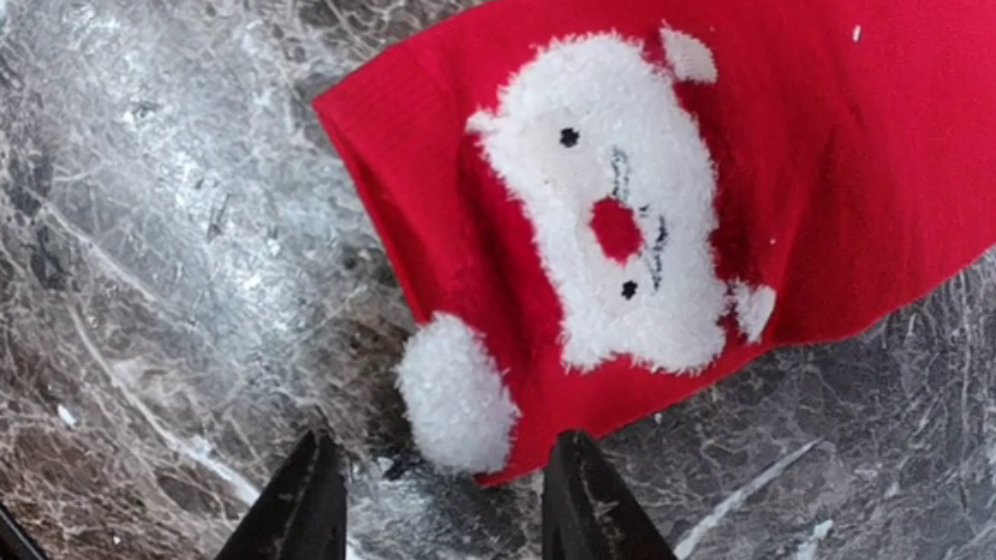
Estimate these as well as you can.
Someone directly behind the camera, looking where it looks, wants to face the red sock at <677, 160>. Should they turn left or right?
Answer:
Right
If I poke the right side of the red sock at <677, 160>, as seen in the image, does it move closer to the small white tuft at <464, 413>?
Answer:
Yes
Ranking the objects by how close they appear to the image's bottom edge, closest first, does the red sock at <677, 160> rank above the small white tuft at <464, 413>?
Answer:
No
